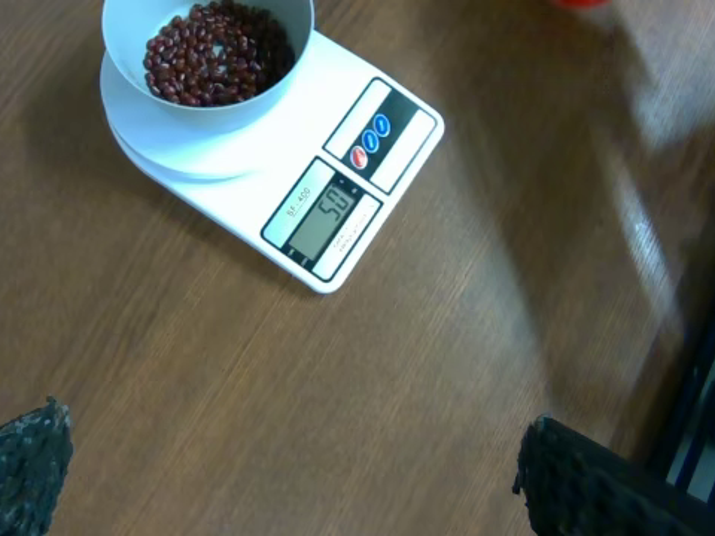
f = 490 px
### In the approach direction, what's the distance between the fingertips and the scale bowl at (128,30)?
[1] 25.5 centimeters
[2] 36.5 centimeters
1

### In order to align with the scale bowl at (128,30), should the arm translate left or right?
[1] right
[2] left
2

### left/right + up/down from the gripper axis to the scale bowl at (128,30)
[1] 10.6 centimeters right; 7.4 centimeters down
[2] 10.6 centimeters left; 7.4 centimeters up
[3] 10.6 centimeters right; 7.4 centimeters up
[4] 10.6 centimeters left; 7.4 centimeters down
2

